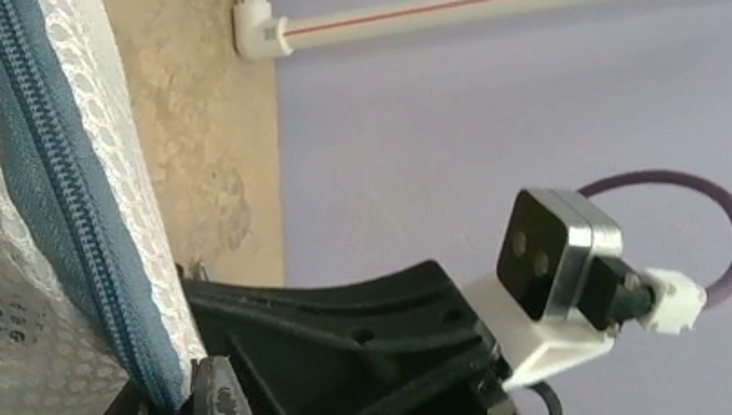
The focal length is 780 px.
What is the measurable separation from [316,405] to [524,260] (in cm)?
9.7

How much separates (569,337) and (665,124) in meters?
0.467

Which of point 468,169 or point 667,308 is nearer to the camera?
point 667,308

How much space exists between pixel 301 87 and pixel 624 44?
0.977 ft

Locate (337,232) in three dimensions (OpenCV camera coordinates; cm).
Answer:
(-3.1, 2.6, 79.2)

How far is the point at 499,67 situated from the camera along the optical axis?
0.751 metres

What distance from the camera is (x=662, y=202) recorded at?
27.97 inches

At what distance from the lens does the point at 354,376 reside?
27.3cm

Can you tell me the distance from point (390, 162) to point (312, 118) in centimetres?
9.3

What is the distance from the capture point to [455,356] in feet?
0.898

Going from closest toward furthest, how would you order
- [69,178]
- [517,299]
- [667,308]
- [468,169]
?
[69,178] < [667,308] < [517,299] < [468,169]

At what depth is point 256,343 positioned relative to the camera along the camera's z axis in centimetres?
26.7

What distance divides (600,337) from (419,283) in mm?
66

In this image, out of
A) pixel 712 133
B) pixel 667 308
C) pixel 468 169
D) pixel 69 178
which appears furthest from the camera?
pixel 468 169

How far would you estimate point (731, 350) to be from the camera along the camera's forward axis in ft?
2.274

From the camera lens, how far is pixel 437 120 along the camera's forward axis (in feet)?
2.514

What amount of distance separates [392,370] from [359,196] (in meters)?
0.519

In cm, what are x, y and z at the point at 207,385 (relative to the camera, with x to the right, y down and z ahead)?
(-2.5, 2.8, 12.0)

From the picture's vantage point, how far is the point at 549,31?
2.426 ft

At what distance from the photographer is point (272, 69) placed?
30.20 inches

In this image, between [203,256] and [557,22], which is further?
[557,22]

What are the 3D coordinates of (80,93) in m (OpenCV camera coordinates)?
(-0.042, -0.017, 0.111)

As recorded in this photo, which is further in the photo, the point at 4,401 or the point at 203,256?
the point at 203,256
